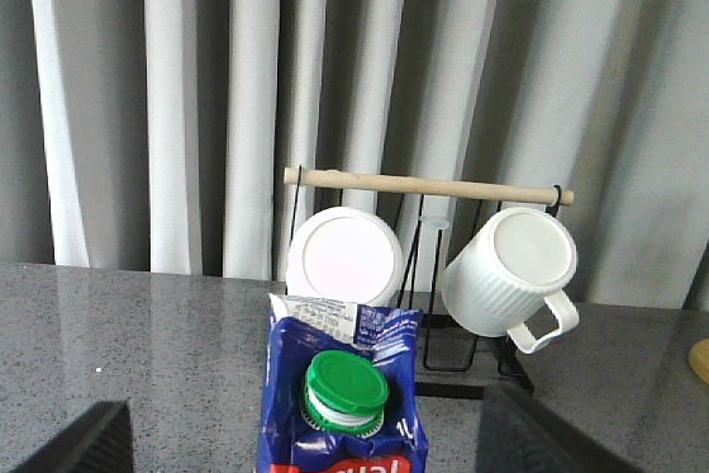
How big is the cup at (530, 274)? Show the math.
Real size ≈ 11.3 cm
Opposite edges: (478, 334), (567, 232)
Size in pixels = √((567 - 478)² + (334 - 232)²) = 135 px
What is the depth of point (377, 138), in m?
0.631
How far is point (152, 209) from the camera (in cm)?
68.3
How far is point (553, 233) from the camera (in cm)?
47.8
